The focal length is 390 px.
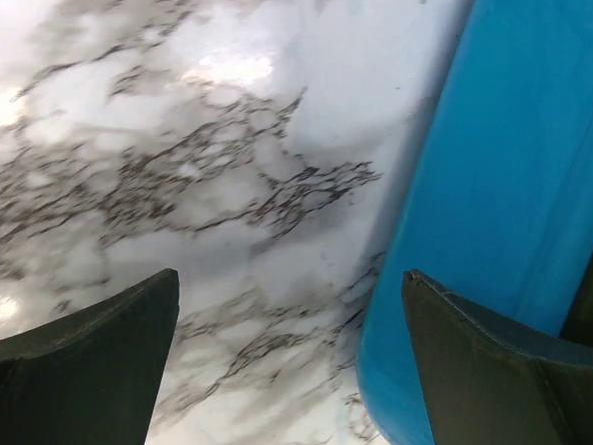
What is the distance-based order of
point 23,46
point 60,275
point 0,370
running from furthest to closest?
point 60,275
point 23,46
point 0,370

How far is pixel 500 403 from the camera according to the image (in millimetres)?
73

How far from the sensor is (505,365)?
7.1cm

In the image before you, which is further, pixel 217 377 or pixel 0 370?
pixel 217 377

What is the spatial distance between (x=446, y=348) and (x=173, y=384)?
0.12 meters

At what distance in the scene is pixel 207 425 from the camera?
0.19m

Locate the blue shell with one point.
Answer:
(504, 185)

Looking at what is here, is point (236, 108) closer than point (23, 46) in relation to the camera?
No

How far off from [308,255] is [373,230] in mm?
39

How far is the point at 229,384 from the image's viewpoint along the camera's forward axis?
0.613 ft

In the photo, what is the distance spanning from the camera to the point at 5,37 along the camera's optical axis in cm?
11.7

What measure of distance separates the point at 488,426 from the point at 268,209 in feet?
0.38

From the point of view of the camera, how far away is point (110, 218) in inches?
5.64

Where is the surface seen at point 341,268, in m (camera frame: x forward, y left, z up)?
(0.199, -0.023, -0.023)

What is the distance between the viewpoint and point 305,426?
219 millimetres

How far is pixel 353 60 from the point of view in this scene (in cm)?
17.0

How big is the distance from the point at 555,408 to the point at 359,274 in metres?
0.15

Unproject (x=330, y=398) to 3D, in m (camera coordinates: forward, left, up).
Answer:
(0.221, -0.020, -0.101)
